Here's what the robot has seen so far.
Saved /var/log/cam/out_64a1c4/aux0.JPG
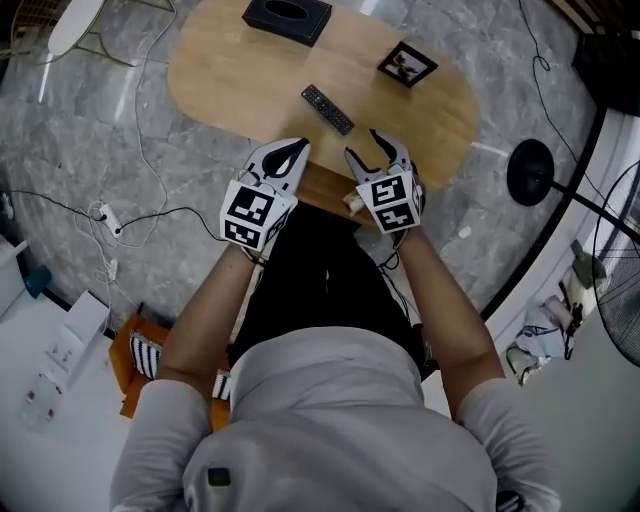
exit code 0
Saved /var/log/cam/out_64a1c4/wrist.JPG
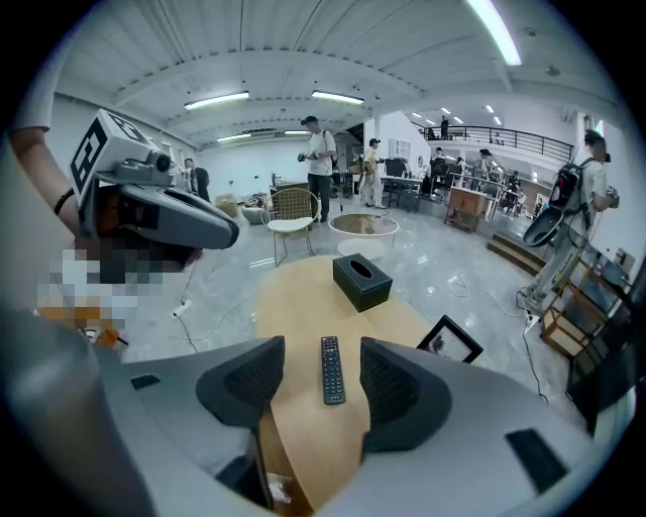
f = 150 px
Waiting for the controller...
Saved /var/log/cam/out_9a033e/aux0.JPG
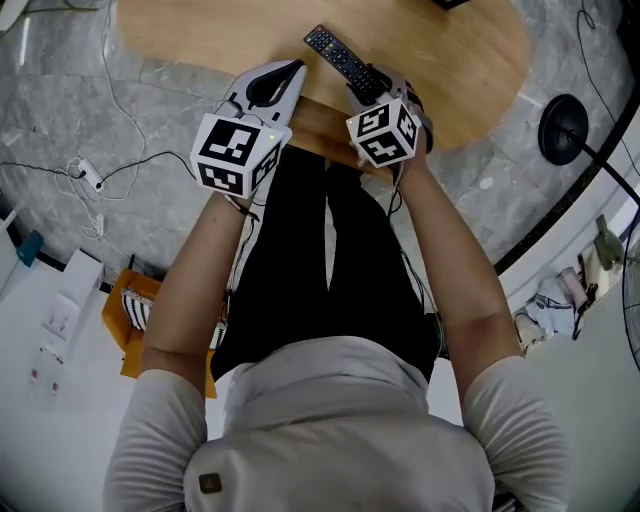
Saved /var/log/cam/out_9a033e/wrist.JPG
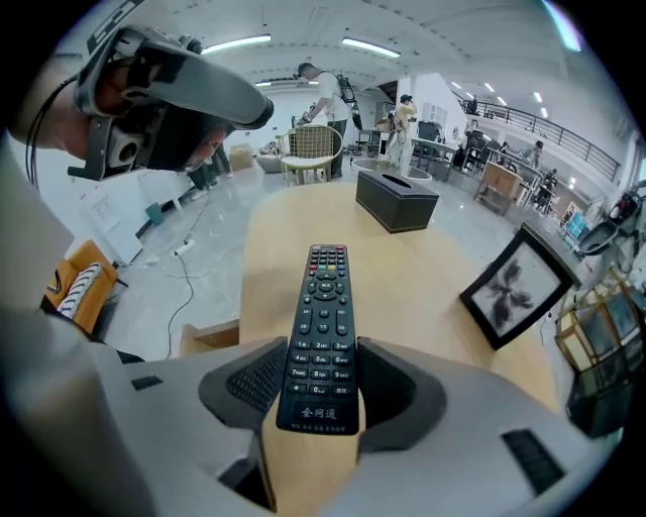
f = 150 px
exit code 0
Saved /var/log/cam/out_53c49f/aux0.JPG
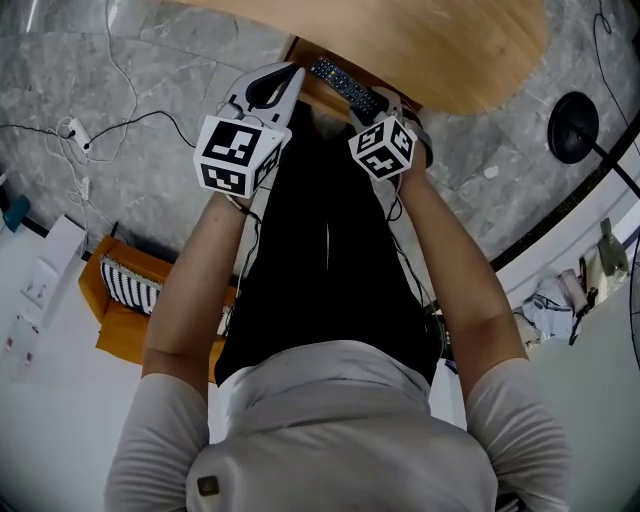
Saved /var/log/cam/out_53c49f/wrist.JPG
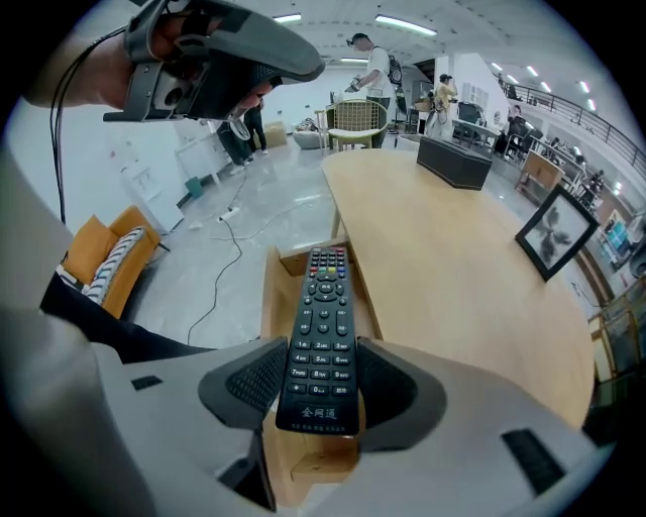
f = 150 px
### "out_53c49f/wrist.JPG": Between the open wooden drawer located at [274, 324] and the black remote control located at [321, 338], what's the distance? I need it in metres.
I'd say 0.13 m.

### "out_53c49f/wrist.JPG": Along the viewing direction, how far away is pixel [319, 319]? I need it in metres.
Roughly 0.11 m.

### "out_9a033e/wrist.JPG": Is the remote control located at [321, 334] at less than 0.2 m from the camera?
yes

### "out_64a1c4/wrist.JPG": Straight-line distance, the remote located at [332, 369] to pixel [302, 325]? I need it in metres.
My estimate is 0.17 m.

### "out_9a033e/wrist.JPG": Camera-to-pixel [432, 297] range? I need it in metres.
0.22 m from the camera.

